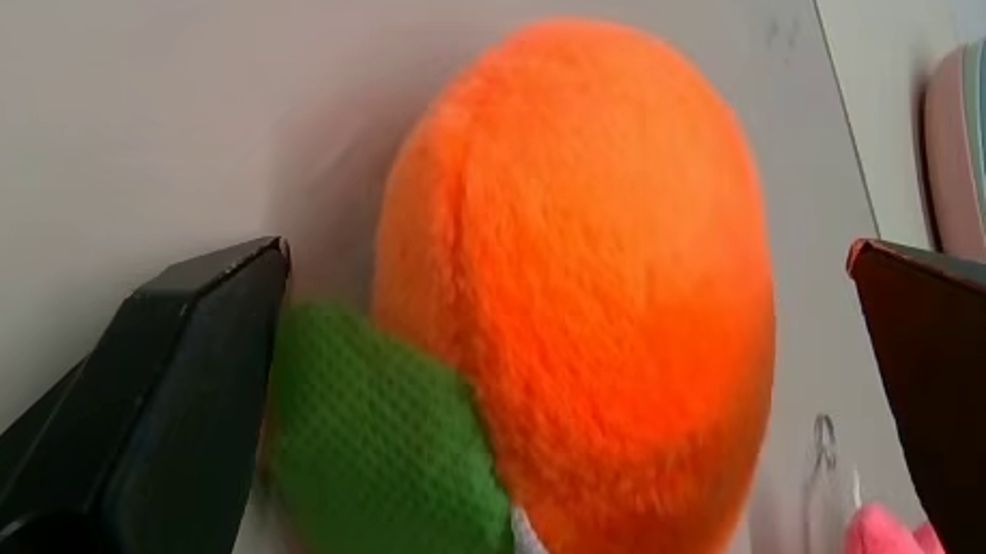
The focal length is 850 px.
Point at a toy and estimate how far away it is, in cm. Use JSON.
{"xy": [523, 447], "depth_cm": 8.6}
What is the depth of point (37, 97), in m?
0.091
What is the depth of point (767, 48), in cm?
29.1
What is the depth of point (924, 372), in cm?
8.6
